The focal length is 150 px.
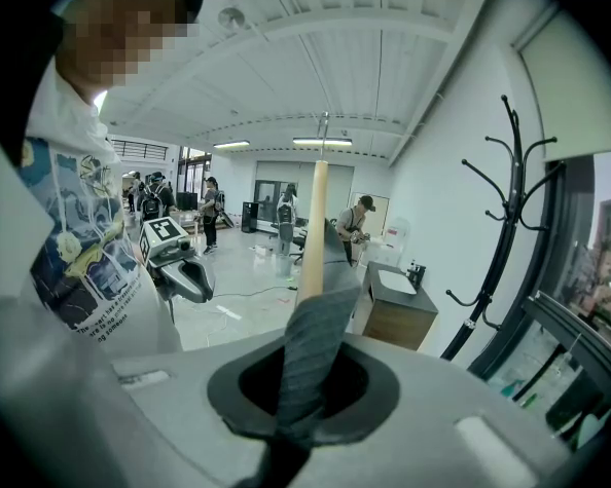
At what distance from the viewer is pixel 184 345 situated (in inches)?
39.27

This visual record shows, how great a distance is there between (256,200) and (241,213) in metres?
0.677

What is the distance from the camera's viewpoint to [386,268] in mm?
1459

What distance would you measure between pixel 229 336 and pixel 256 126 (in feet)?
11.931

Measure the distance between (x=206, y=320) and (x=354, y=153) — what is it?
4.548m

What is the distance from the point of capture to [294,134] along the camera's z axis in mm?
3078

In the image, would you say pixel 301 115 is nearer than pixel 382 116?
No

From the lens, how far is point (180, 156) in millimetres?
4170

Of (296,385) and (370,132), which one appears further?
(370,132)

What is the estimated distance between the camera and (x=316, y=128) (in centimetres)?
258.8

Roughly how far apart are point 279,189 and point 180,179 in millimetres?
3704

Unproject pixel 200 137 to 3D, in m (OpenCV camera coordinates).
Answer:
(-2.824, -2.866, 3.239)

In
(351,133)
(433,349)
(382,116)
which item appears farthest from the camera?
(351,133)

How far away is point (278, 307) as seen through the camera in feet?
5.742

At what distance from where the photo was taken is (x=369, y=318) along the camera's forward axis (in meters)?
0.932

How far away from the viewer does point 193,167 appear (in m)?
4.393

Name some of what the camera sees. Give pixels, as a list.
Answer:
- grey cloth [311,345]

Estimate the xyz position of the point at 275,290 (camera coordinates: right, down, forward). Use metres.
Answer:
(-0.425, 0.645, 2.092)
